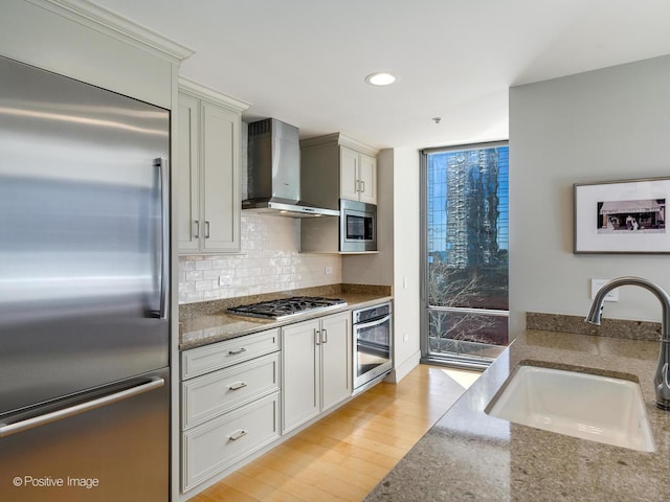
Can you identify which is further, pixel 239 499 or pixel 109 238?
pixel 239 499

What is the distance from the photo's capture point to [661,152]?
2057 millimetres

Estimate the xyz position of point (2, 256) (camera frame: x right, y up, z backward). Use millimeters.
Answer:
(-1157, -20, -1382)

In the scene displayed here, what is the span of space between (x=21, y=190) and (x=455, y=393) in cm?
362

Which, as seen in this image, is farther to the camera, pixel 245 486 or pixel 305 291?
pixel 305 291

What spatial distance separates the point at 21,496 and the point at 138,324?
2.33ft

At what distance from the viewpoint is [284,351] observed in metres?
2.75

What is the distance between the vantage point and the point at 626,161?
213 centimetres

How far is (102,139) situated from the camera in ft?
5.50

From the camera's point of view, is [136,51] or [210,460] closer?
[136,51]

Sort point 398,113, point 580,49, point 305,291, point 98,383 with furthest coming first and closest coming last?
1. point 305,291
2. point 398,113
3. point 580,49
4. point 98,383

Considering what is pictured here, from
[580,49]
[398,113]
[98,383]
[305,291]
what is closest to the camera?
[98,383]

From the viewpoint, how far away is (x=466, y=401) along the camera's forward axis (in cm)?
119

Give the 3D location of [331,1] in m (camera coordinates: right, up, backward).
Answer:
(-0.02, 1.03, -1.64)

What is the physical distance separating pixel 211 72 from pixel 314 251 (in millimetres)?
1905

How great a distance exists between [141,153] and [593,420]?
215cm

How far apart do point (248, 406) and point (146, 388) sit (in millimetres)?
831

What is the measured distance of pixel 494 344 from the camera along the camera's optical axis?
4375mm

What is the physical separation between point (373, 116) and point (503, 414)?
245cm

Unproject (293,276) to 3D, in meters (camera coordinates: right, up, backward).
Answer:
(-0.40, -0.25, -3.79)

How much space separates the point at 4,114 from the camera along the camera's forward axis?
1.40 m

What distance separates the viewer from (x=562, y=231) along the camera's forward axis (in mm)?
2291

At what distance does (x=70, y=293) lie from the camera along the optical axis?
1558 millimetres
